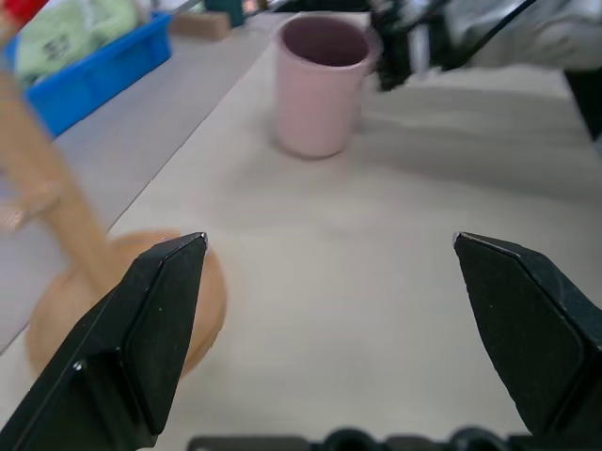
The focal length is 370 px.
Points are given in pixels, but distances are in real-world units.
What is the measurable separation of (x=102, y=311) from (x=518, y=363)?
80 mm

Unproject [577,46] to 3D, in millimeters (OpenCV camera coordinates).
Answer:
(201, -132, 268)

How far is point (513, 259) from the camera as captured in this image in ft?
0.252

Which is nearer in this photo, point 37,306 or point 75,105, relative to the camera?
point 37,306

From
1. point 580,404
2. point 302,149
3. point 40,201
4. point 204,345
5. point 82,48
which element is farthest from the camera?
point 82,48

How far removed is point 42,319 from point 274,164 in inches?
8.66

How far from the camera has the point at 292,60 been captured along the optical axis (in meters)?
0.300

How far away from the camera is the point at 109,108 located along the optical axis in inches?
17.83

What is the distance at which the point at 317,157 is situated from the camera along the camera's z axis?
359mm

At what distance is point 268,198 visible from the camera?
1.057 ft

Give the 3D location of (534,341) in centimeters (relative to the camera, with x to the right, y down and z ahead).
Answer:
(4.4, 2.2, 6.9)

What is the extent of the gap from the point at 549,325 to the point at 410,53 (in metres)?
0.286

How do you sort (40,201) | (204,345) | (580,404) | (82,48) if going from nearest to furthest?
(580,404) → (40,201) → (204,345) → (82,48)

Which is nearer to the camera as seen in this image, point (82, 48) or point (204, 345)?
point (204, 345)

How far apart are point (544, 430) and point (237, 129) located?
38.8cm

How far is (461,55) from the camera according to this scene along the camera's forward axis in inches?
11.63

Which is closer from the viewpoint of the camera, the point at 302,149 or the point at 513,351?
the point at 513,351

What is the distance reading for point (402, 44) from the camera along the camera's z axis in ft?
0.970

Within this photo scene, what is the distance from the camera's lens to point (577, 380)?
0.197 ft

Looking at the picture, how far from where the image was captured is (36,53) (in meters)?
0.455

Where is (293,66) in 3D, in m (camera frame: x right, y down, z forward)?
(-0.006, -0.132, 0.303)

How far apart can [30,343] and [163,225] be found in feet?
0.397

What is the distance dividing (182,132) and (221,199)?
132 millimetres
